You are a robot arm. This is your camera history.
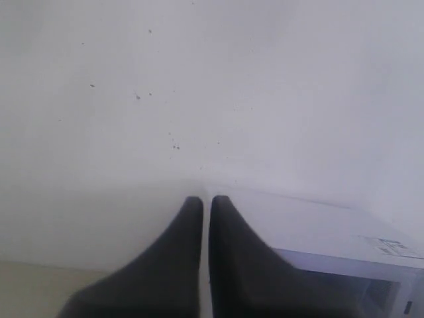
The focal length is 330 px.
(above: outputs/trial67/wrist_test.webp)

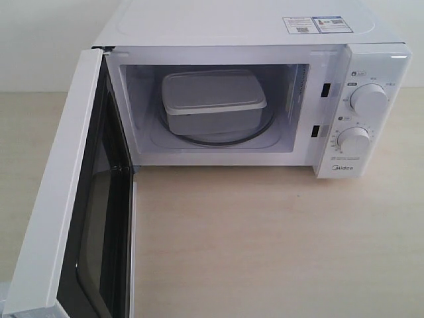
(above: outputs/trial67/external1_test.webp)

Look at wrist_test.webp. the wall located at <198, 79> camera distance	617 millimetres
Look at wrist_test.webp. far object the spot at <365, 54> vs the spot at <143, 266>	the spot at <365, 54>
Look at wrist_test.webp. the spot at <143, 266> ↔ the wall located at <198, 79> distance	565 millimetres
